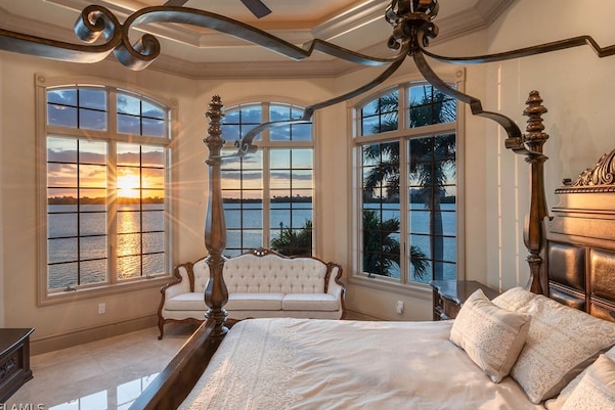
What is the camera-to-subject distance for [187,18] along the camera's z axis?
1.07m

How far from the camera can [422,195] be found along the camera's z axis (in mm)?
3906

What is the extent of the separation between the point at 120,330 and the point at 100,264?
82 centimetres

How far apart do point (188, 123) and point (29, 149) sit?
1761mm

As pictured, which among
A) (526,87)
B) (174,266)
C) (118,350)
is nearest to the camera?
(526,87)

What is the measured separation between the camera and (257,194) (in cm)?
471

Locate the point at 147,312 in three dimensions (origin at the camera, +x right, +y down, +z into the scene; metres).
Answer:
(-2.01, 1.35, 4.19)

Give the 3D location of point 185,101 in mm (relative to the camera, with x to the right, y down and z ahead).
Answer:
(-1651, -1399, 4484)

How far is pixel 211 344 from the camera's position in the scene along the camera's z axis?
1872 mm

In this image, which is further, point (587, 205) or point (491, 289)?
point (491, 289)

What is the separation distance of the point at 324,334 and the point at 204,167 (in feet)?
10.8

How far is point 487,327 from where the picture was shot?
5.13 ft

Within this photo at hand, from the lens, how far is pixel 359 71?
4.26 meters

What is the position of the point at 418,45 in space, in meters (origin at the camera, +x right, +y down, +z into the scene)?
(0.51, -0.74, 1.56)

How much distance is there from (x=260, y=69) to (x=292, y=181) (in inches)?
61.7

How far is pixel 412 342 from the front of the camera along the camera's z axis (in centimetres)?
178

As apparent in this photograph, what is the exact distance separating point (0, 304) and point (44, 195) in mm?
1125

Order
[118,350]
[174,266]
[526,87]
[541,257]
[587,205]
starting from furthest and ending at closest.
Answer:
[174,266]
[118,350]
[526,87]
[541,257]
[587,205]

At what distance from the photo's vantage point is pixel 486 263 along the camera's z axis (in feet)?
10.8

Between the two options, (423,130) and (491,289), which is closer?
(491,289)

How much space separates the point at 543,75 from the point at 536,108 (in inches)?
24.5

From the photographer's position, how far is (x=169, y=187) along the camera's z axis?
4.41 metres
